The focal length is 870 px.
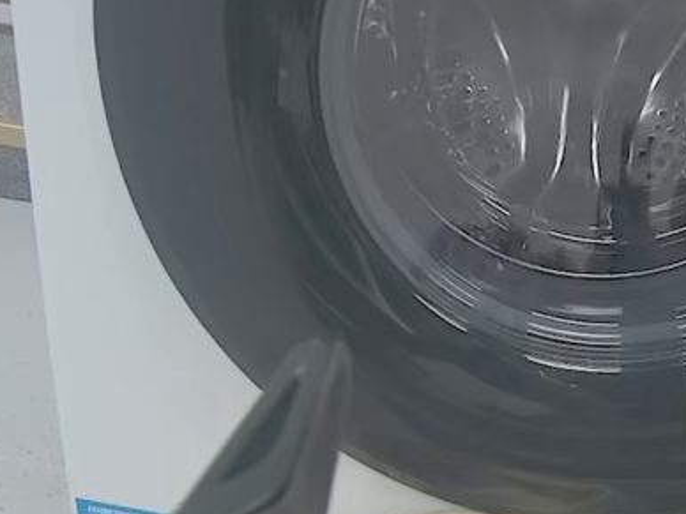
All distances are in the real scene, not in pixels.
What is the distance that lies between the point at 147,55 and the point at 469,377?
0.766ft

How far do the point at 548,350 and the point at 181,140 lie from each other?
22.9 centimetres

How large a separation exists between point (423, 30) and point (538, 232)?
130 mm

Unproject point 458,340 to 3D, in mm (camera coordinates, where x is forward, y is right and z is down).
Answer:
(493, 66, 48)

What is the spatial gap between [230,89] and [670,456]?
0.31 m

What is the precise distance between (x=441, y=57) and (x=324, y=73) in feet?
0.20

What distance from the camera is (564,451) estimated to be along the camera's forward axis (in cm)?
48.4

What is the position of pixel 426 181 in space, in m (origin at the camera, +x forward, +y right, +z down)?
(0.483, 0.047, -0.042)

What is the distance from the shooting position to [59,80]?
18.73 inches

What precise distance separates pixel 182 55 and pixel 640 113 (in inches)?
8.96

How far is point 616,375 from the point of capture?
0.48 metres

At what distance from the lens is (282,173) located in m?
0.46

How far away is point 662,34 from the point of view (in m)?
0.41

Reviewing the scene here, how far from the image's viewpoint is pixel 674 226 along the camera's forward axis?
46.0 cm

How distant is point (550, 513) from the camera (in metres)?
0.51

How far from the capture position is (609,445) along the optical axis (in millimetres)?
475

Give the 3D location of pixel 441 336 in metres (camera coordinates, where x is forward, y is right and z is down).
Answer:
(0.492, 0.056, 0.046)

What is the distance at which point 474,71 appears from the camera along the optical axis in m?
0.45
